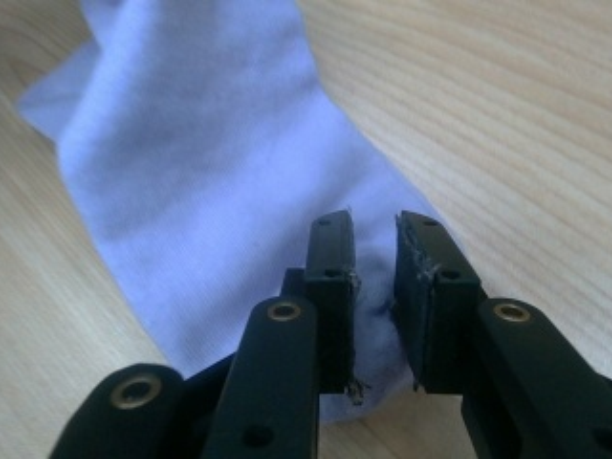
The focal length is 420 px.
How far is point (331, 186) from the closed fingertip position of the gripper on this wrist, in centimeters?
2.0

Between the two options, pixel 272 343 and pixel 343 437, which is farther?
pixel 343 437

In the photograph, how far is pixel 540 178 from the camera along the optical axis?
130 millimetres

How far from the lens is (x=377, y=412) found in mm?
105

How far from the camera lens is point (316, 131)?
0.421 feet

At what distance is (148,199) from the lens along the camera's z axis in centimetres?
11.8

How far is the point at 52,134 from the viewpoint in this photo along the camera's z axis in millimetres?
152

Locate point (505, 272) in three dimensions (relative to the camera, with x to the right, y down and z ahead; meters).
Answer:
(0.059, 0.013, 0.120)

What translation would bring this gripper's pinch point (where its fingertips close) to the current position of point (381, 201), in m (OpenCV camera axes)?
(0.005, -0.014, 0.001)

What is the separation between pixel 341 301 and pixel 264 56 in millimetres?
106

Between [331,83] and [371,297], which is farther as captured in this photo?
[331,83]

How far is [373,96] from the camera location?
0.501 ft

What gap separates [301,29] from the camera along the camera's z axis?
0.158 meters

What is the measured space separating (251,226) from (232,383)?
2.33 inches

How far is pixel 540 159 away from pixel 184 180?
11.4 cm

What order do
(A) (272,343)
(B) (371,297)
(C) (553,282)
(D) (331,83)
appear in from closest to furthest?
(A) (272,343) < (B) (371,297) < (C) (553,282) < (D) (331,83)

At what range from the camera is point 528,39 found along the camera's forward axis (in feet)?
0.510

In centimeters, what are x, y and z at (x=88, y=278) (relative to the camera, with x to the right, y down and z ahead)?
(-6.9, 1.5, 13.6)

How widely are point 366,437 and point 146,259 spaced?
72 mm

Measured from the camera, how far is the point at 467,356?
7.1cm

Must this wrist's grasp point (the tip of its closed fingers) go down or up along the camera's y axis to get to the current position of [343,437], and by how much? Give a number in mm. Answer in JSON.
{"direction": "down", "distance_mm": 43}

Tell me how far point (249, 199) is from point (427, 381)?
2.65 inches

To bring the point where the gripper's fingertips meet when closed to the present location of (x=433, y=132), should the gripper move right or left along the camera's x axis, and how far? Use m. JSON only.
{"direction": "right", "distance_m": 0.029}

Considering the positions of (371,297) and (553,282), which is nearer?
(371,297)

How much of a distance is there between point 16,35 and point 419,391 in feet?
0.724

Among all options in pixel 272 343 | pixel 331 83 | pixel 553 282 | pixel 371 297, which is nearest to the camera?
pixel 272 343

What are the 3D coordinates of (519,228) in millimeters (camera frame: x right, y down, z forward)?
(66, 0, 125)
